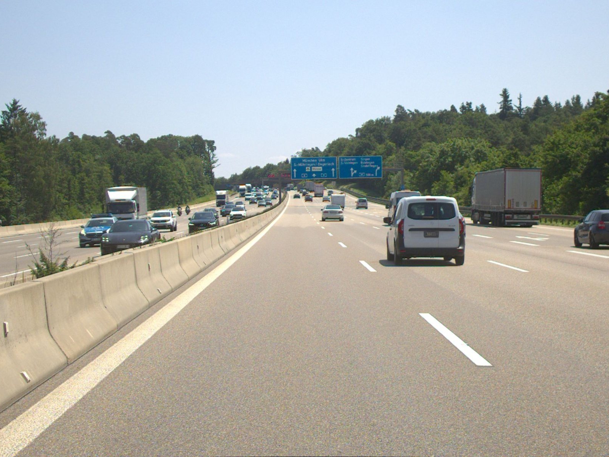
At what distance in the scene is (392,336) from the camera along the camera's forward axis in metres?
15.3

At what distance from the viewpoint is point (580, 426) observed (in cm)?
913

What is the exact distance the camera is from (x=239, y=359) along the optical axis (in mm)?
12958

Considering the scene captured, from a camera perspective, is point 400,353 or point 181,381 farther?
point 400,353

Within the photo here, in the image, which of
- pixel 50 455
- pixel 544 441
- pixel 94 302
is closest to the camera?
pixel 50 455

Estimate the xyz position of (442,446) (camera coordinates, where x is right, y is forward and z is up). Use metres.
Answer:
(0.89, 8.37, -1.39)

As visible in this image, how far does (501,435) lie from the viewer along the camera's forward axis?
8.75 m

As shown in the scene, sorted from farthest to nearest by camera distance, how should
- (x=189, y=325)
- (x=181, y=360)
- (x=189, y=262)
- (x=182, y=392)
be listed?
(x=189, y=262) → (x=189, y=325) → (x=181, y=360) → (x=182, y=392)

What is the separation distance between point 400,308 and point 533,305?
2.18 metres

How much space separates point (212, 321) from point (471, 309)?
412cm

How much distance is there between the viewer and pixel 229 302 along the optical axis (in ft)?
66.8

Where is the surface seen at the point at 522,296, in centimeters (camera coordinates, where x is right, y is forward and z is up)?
(363, 2177, -113)

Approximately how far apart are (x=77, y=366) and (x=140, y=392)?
1.83 m

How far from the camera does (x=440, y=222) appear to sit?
105ft

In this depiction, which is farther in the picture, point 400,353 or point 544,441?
point 400,353

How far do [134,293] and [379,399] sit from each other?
7821 millimetres

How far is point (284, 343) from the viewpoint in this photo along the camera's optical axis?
47.5 ft

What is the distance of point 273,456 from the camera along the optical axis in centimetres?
805

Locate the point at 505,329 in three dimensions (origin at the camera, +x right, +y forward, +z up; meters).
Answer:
(2.51, 16.27, -1.25)

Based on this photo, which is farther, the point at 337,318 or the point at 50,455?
the point at 337,318

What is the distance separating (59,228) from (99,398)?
311 inches

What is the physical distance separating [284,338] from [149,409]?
17.6 feet

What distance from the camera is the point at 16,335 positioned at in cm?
1038
